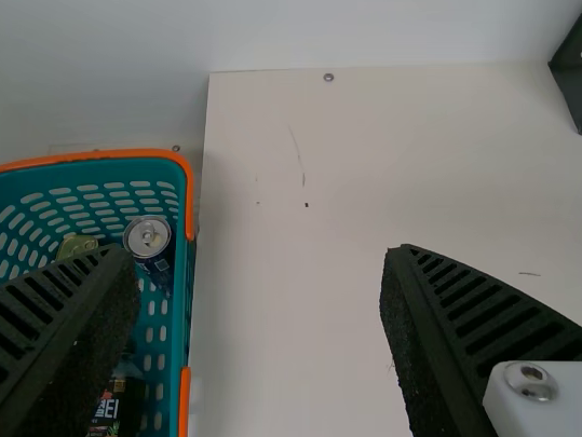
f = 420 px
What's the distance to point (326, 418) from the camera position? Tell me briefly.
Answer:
In this image, the depth of point (326, 418) is roughly 399 mm.
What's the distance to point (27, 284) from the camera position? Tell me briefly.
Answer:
In this image, the depth of point (27, 284) is roughly 94 mm.
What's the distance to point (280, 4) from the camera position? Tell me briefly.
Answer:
In this image, the depth of point (280, 4) is roughly 514 mm.
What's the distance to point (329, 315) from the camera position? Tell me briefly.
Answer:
In this image, the depth of point (329, 315) is roughly 442 mm.
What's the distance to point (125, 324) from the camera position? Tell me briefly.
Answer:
In this image, the depth of point (125, 324) is roughly 112 mm.
